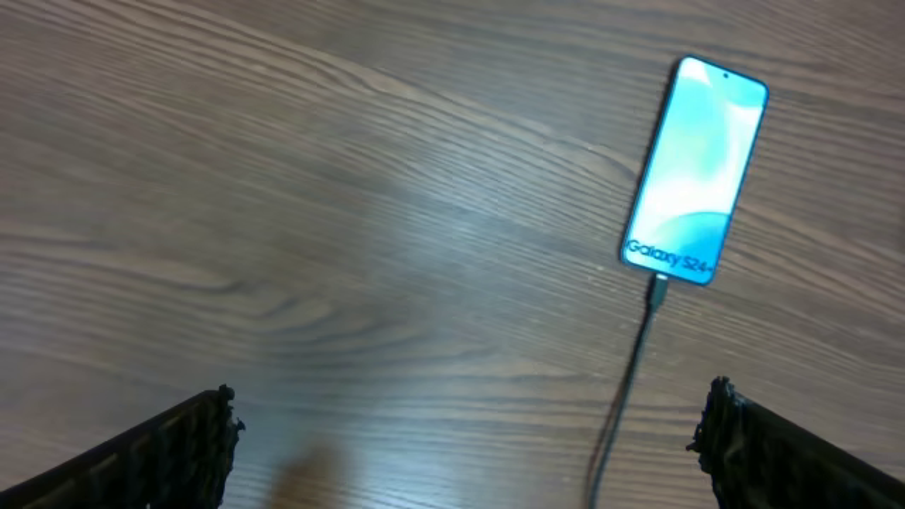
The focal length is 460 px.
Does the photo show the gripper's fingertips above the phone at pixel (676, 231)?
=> no
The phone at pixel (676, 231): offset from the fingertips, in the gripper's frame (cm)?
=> right: 16.4 centimetres / down: 6.0 centimetres / forward: 24.1 centimetres
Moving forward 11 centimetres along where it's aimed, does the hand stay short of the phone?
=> yes
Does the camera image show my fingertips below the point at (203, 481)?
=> no
